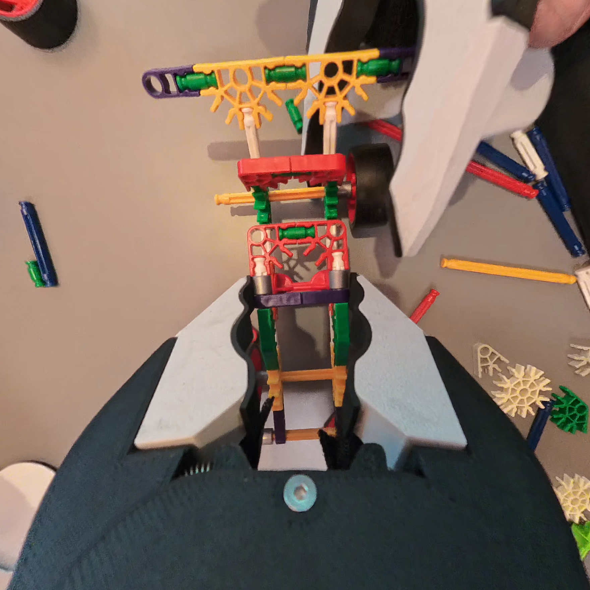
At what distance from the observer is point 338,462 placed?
135 mm

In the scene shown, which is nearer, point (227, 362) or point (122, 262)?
point (227, 362)

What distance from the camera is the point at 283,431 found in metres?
0.156

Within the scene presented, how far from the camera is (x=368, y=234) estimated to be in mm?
179

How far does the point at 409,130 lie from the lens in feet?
0.276

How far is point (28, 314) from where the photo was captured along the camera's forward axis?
19.4 cm

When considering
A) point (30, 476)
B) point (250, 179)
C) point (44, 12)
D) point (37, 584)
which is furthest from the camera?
point (30, 476)

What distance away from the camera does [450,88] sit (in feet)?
0.238

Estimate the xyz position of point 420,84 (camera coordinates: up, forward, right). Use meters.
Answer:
(0.060, 0.079, 0.036)

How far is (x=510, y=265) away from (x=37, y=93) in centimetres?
32.0

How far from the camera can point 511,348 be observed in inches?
7.20

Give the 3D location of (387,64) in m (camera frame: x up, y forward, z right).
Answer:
(0.091, 0.109, 0.037)

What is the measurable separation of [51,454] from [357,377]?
260mm

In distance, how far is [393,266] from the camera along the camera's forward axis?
18.0 cm

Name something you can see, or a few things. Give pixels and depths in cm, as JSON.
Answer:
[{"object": "grey counter", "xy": [103, 164], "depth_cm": 18.1}, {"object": "orange rod", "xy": [507, 271], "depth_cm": 17.3}, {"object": "blue rod", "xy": [37, 241], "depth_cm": 18.2}, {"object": "orange axle", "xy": [277, 196], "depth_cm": 14.2}]

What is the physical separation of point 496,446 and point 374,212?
0.112 meters

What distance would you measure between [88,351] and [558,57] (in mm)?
339

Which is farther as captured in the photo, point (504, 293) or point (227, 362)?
point (504, 293)
